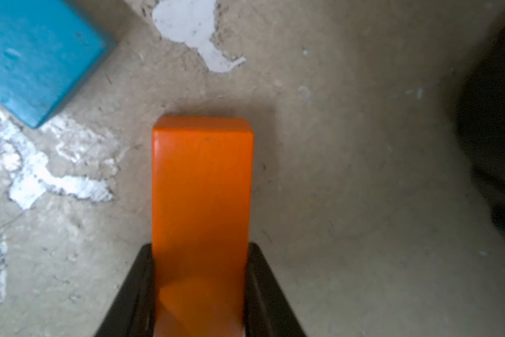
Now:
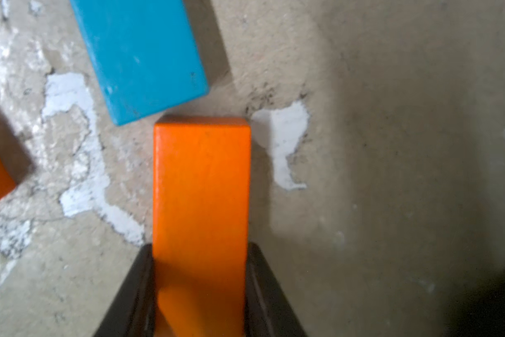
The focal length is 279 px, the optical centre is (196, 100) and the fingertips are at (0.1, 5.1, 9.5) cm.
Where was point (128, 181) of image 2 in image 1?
[64, 147]
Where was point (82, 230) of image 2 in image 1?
[49, 214]
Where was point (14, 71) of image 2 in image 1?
out of view
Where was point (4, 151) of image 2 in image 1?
out of view
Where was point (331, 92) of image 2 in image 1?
out of view
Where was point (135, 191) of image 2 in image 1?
[77, 152]
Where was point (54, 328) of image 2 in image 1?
[75, 309]
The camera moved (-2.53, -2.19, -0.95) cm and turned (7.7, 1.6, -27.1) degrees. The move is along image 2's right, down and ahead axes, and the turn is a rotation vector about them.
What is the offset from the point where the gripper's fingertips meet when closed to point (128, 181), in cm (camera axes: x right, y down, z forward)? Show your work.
Match in image 1: (64, 147)
Lens distortion: small
With the camera's turn undone = (64, 147) rotated by (-7.7, -1.6, 27.1) degrees = (36, 116)
Shift in x = 36 - 128 = -92 px
Pixels from centre = 36 - 196 = -160 px
Depth = (focal length · move right - pixels from centre · move ahead) / shift = (279 · (-2.53) - (-160) · (-0.95)) / (-92) = (-705.87 - 152) / (-92) = -857.87 / (-92) = 9.3 cm
Right of the camera ≈ -2.3 cm
Down from the camera ≈ 2.5 cm
Offset = (right, down, depth) - fingertips = (-2.3, 2.5, 9.3) - (0.1, 5.1, 9.5) = (-2.4, -2.6, -0.2) cm
Would the fingertips close on that exact spot? no
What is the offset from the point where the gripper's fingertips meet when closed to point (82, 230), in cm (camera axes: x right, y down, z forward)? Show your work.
Match in image 1: (49, 214)
Lens distortion: small
With the camera's turn undone = (49, 214) rotated by (-7.7, -1.6, 27.1) degrees = (-16, 172)
Shift in x = -16 - 82 = -98 px
Pixels from centre = -16 - 196 = -212 px
Depth = (focal length · move right - pixels from centre · move ahead) / shift = (279 · (-2.53) - (-212) · (-0.95)) / (-98) = (-705.87 - 201.4) / (-98) = -907.27 / (-98) = 9.3 cm
Right of the camera ≈ -3.8 cm
Down from the camera ≈ 4.0 cm
Offset = (right, down, depth) - fingertips = (-3.8, 4.0, 9.3) - (0.1, 5.1, 9.5) = (-3.9, -1.1, -0.2) cm
Would the fingertips close on that exact spot? maybe
